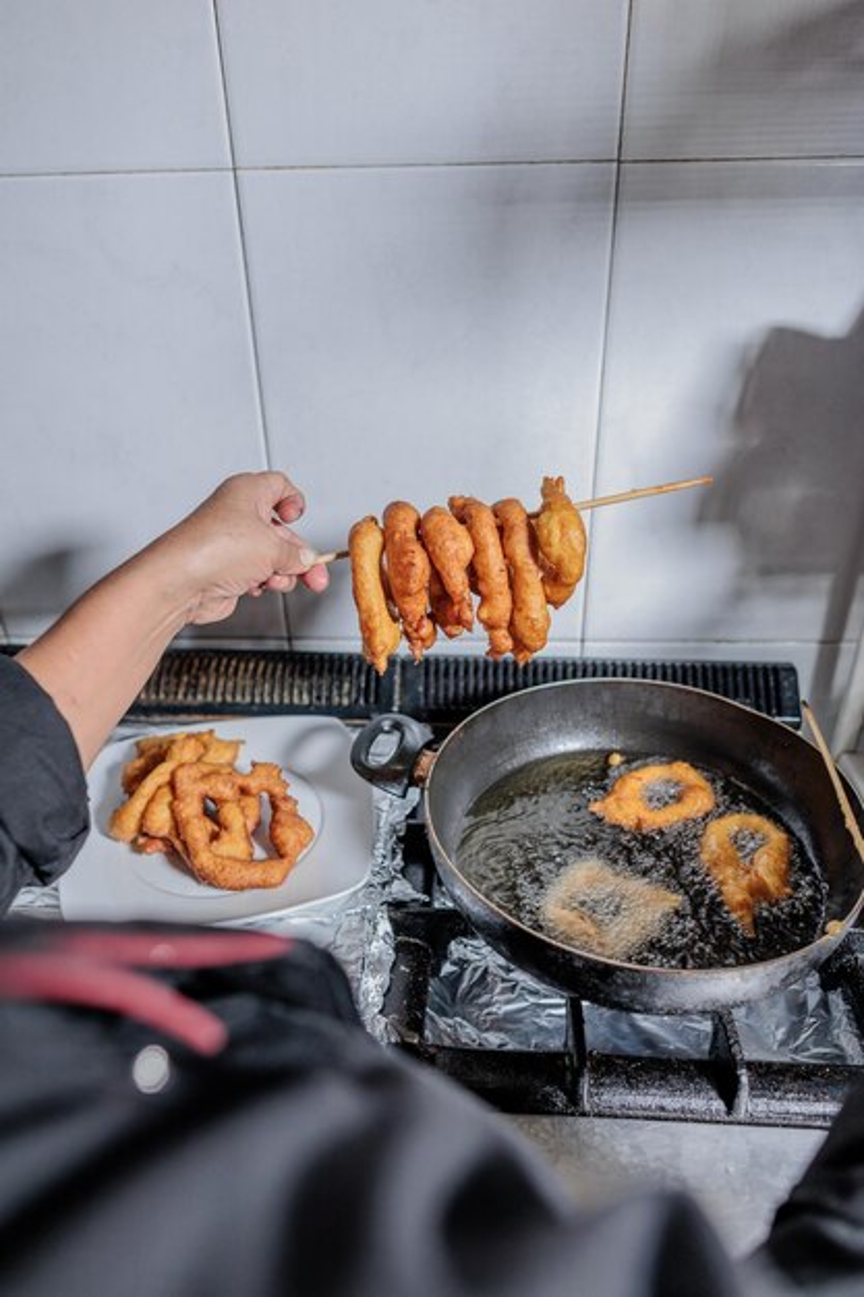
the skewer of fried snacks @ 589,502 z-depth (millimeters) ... 823
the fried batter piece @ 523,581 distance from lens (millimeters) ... 799
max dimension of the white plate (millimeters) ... 217
